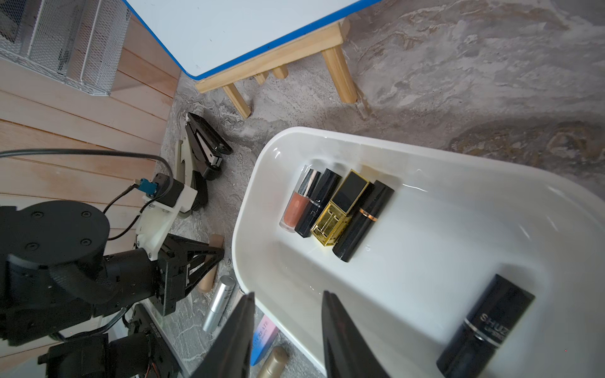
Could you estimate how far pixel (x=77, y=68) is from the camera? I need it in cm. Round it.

43

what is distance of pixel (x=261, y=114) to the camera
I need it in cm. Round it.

34

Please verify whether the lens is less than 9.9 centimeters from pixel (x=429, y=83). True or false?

False.

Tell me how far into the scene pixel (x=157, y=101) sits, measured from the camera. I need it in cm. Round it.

60

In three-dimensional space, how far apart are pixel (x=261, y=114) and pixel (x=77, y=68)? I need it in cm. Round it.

41

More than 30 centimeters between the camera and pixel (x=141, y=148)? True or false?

True.

